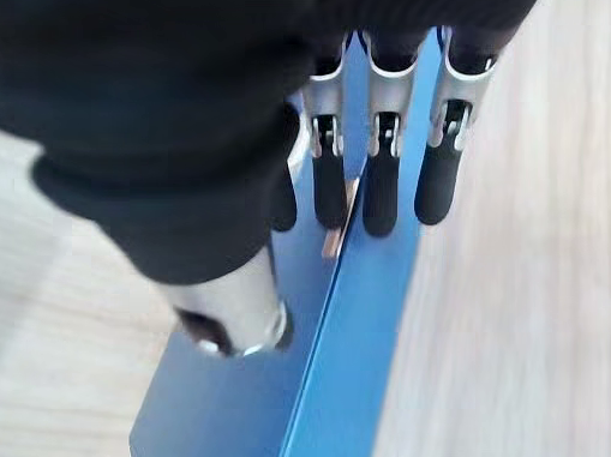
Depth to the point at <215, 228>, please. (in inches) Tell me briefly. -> The point at <215, 228> sits about 2.4 in away.
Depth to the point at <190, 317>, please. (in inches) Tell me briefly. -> The point at <190, 317> sits about 2.9 in away.
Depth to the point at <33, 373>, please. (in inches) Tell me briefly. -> The point at <33, 373> sits about 12.0 in away.
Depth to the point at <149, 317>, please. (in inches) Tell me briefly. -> The point at <149, 317> sits about 14.1 in away.
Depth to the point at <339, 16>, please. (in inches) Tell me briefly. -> The point at <339, 16> sits about 2.5 in away.
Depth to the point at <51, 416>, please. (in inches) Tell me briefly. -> The point at <51, 416> sits about 12.2 in away.
